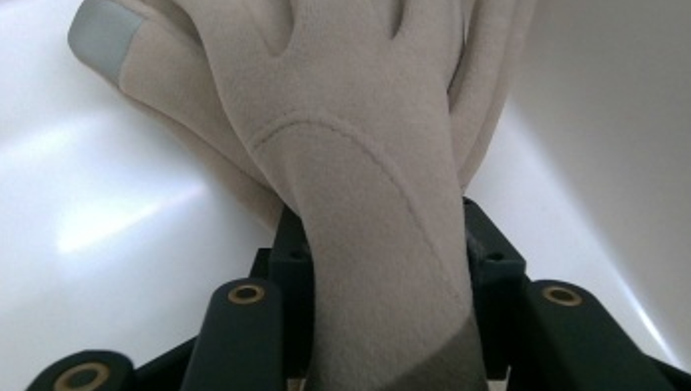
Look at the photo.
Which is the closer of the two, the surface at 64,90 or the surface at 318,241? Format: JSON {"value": "surface at 318,241"}
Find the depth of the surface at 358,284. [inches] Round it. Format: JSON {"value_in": 3}
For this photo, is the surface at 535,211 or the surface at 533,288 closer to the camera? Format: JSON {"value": "surface at 533,288"}
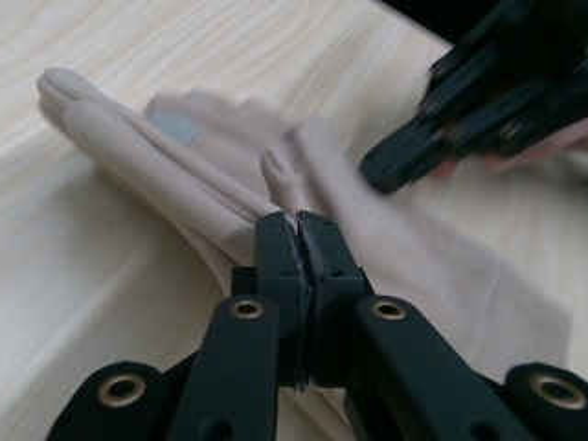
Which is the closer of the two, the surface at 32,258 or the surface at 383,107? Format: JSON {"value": "surface at 32,258"}
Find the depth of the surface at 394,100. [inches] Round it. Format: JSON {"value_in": 12}
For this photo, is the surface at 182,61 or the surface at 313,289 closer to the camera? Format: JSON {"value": "surface at 313,289"}
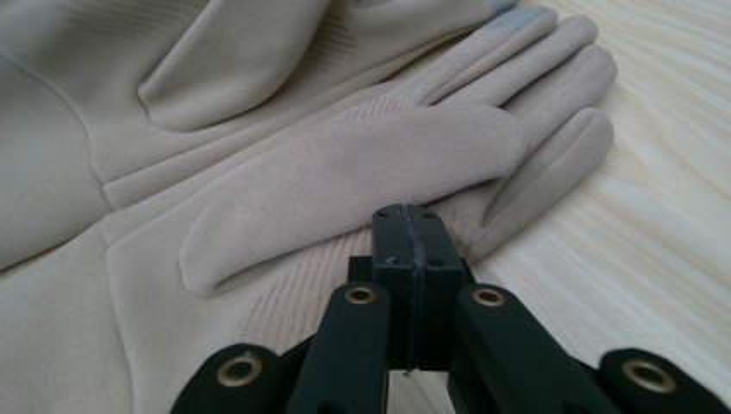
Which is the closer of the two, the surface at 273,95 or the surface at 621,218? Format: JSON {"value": "surface at 621,218"}
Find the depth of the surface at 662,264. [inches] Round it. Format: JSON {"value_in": 4}
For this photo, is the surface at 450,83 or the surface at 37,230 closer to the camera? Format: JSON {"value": "surface at 450,83"}
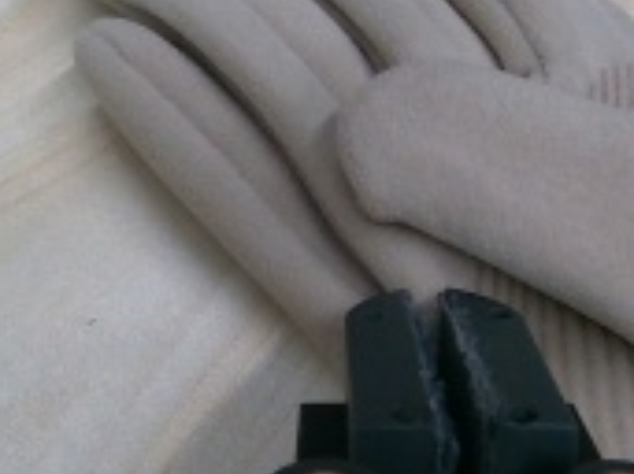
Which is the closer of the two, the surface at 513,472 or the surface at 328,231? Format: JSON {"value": "surface at 513,472"}
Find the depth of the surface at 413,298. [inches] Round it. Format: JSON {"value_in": 4}
